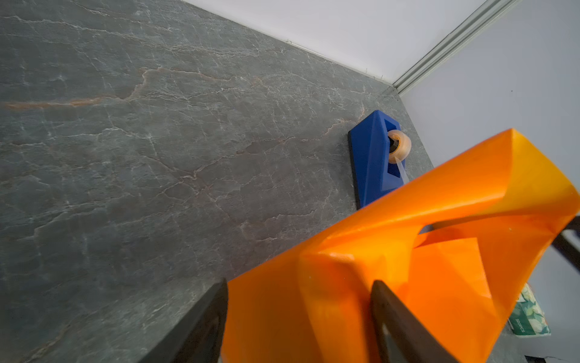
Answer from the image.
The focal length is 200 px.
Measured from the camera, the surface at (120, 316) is 5.6 in away.
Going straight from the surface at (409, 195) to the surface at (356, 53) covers 20.4 in.
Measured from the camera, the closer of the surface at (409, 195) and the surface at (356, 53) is the surface at (409, 195).
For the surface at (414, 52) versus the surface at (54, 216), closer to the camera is the surface at (54, 216).
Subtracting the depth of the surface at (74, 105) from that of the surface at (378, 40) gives 12.5 in.
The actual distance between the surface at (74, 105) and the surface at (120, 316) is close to 6.5 in.
